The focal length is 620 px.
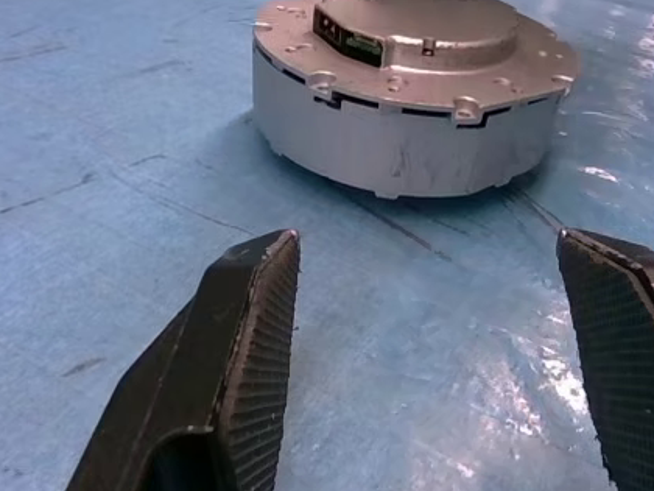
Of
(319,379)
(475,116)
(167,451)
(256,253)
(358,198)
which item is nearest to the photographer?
(167,451)

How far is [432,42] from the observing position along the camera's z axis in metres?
0.153

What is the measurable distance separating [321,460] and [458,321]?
0.045 meters

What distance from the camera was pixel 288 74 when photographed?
0.505ft

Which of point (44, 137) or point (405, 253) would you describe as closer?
point (405, 253)

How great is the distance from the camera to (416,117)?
5.67 inches

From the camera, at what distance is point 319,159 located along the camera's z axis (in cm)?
16.1

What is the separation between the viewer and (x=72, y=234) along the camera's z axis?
0.493ft

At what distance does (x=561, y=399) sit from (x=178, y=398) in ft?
0.270

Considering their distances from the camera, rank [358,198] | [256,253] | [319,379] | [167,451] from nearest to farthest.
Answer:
1. [167,451]
2. [256,253]
3. [319,379]
4. [358,198]

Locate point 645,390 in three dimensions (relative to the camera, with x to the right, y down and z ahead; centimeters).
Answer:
(4.0, 1.8, 7.4)

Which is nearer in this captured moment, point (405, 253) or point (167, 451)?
point (167, 451)

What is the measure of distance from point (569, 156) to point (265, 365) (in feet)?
0.491

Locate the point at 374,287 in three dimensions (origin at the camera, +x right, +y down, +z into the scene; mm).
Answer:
(11, 10, 142)

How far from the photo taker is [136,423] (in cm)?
6.7

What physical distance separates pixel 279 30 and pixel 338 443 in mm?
113

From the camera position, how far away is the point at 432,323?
13.4 cm

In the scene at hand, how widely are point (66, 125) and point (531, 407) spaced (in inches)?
6.11

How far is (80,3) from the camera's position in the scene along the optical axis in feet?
0.901

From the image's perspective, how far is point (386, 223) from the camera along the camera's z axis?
0.533 ft

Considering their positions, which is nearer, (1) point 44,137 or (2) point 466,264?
(2) point 466,264

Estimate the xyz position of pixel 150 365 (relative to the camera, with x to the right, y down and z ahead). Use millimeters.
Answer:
(-21, 14, 75)
